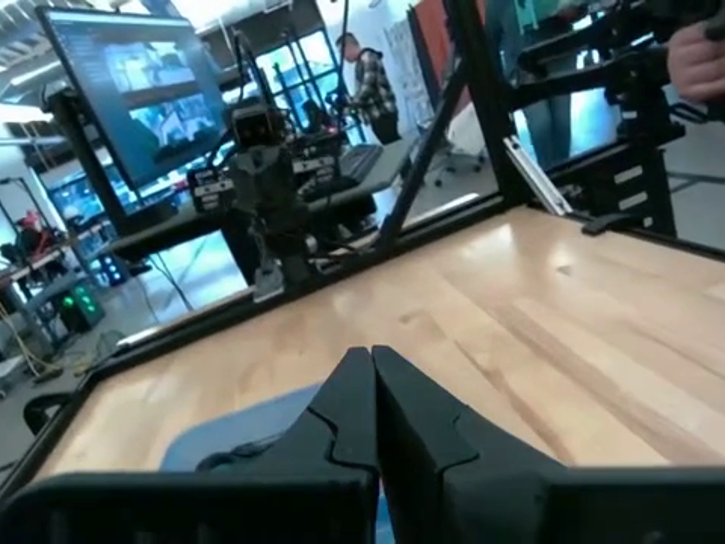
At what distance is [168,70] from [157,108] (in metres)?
0.18

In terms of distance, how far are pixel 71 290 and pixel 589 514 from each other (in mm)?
5207

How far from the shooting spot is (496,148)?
0.75 meters

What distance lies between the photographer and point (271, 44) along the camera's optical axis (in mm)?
4439

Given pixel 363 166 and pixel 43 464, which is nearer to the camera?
pixel 43 464

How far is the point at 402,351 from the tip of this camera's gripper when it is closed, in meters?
0.40

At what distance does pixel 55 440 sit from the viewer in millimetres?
595

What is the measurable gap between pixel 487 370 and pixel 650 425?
13.0 centimetres

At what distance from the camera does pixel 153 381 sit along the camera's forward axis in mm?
665

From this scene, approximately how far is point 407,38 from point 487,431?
15.669ft

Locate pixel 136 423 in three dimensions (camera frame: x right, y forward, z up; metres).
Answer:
(-0.273, 0.564, -0.183)

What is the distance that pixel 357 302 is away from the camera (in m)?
0.66

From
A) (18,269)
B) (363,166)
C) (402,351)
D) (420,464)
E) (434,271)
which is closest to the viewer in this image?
(420,464)

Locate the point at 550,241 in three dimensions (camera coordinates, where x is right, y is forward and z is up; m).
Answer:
(0.227, 0.618, 0.038)

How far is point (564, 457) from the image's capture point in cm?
31.3

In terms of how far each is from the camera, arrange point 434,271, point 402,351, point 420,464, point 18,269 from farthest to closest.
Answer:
point 18,269 > point 434,271 > point 402,351 > point 420,464

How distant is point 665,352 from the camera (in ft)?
1.20

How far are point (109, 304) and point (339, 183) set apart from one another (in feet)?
15.05

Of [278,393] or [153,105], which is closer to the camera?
[278,393]

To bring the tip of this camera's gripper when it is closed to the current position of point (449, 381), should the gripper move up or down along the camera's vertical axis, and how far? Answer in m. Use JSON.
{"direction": "down", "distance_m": 0.074}

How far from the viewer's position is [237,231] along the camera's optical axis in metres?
1.13

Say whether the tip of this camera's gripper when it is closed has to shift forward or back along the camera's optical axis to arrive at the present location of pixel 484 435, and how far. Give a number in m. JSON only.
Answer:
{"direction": "back", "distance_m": 0.042}

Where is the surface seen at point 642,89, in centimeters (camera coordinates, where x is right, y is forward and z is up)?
(40.7, 75.2, 26.6)

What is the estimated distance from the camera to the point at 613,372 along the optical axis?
1.202 ft

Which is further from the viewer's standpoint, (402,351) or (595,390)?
(402,351)

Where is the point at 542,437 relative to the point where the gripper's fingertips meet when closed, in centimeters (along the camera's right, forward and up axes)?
(11.8, 22.4, -8.9)

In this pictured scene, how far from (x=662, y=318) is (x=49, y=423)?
0.72m
